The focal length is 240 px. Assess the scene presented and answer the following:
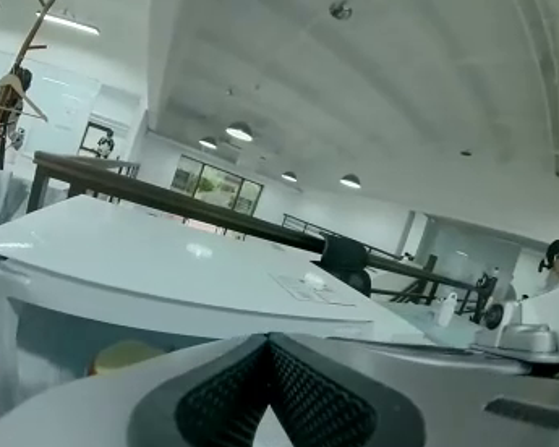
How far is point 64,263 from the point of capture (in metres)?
0.12

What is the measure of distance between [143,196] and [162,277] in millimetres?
706

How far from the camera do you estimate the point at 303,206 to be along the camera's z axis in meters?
6.48

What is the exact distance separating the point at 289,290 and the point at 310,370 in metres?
0.17

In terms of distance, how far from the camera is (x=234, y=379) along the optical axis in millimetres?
83

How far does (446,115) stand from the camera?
131.94 inches

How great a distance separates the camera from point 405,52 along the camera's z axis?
7.972 feet

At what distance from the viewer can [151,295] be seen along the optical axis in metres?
0.14

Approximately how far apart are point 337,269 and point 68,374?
1061 millimetres

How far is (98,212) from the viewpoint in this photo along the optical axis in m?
0.27

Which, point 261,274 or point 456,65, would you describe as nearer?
point 261,274

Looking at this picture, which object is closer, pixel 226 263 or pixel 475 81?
pixel 226 263

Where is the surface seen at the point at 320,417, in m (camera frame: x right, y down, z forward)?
(0.015, 0.069, 0.074)

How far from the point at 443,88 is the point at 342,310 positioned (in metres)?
3.92

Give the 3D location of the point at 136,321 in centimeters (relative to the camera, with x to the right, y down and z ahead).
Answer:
(-9.2, 6.5, 13.9)

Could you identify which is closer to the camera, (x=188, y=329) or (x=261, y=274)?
(x=188, y=329)

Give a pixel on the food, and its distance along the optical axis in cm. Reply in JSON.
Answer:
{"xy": [123, 357], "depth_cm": 25.4}

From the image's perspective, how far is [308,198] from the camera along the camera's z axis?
6.51 metres
